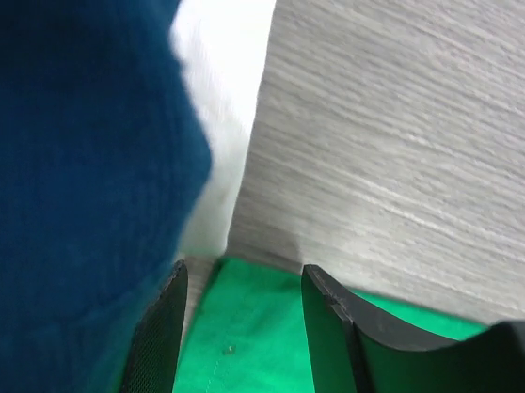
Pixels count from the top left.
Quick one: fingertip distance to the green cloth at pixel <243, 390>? It measures 5.9 centimetres.
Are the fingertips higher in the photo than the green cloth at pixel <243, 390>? Yes.
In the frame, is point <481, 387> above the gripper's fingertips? No.
